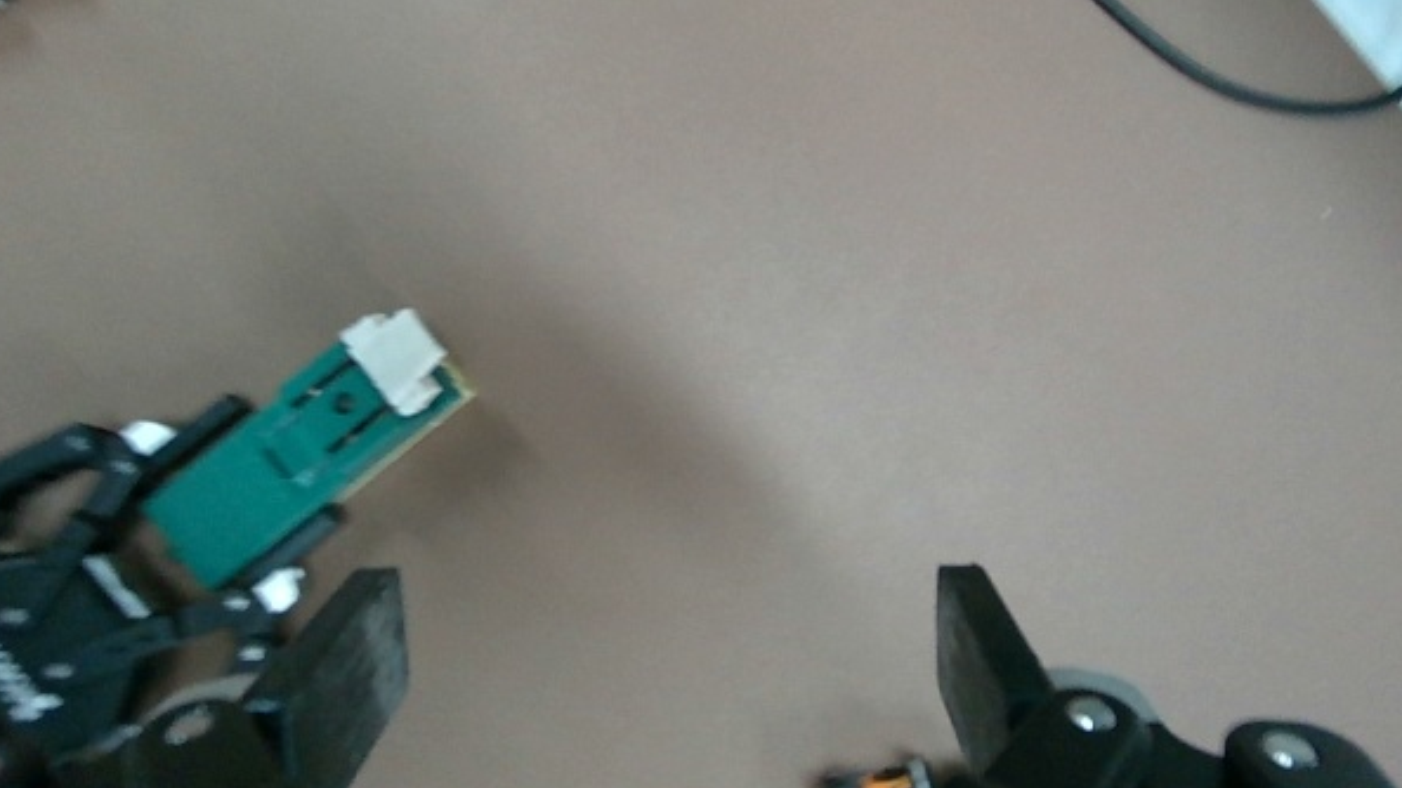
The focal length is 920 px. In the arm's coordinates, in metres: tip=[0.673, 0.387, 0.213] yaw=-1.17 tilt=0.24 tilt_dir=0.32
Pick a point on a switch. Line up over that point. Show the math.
Switch: pixel (303, 447)
Going straight down, the gripper lands at: (691, 475)
Error right in the picture ≈ -0.147 m
Error up in the picture ≈ 0.017 m
Picture right, in the arm's axes = (cos(yaw), sin(yaw)) = (cos(-1.17), sin(-1.17)) = (0.390, -0.921)
Picture up, in the arm's axes = (-sin(yaw), cos(yaw)) = (0.921, 0.390)
Move = error right * picture right + error up * picture up = -0.147 * (0.390, -0.921) + 0.017 * (0.921, 0.390) = (-0.042, 0.142) m
Goal = tip + move = (0.673, 0.387) + (-0.042, 0.142) = (0.631, 0.529) m
Distance to move = sqrt((-0.042)^2 + 0.142^2) = 0.148 m
Already lined up (within 0.02 m)? 0.148 >= 0.02, so no
